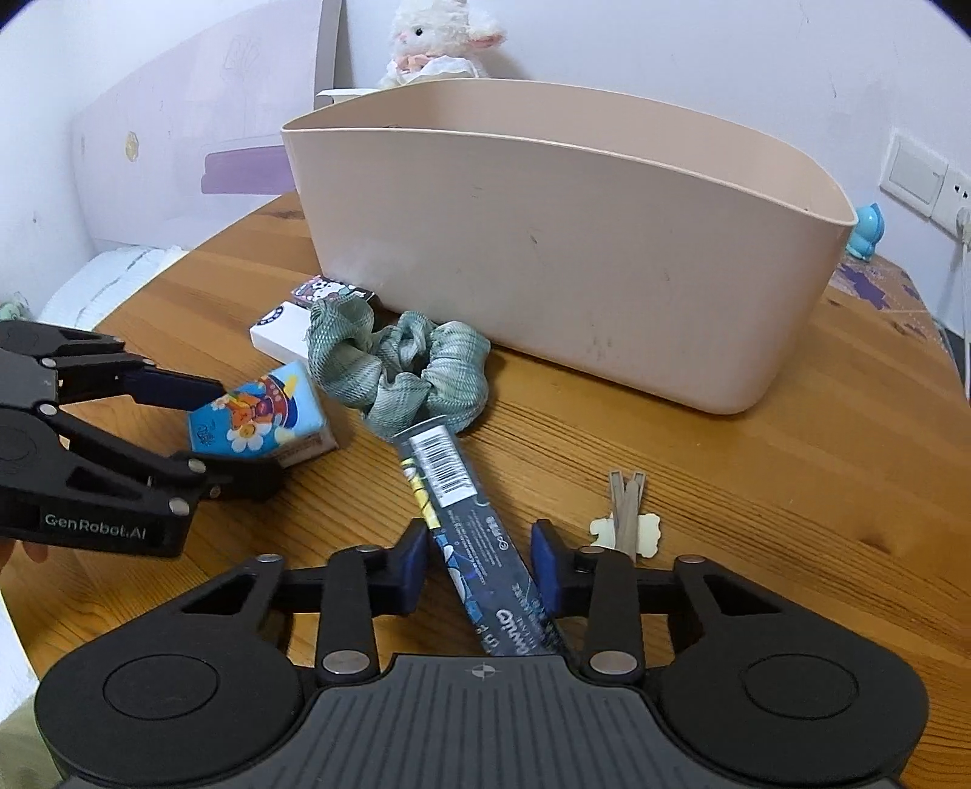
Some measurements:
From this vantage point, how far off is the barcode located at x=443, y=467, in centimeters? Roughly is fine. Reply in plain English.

The barcode located at x=443, y=467 is at a depth of 15cm.

